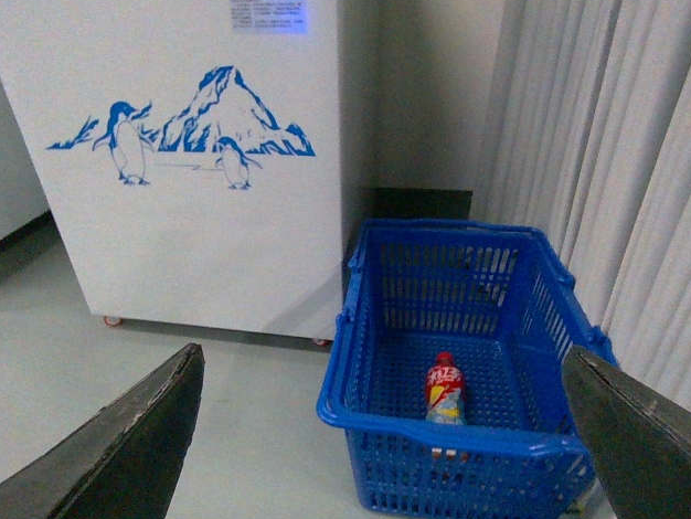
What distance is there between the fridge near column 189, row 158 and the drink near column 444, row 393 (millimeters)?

It comes to 524 millimetres.

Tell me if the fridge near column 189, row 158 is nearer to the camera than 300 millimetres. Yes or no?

No

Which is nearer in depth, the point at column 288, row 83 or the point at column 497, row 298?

The point at column 288, row 83 is the nearer one.

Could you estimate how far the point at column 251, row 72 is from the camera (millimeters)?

The point at column 251, row 72 sits about 564 millimetres away.

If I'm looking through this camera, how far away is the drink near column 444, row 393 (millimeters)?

I'd estimate 680 millimetres.

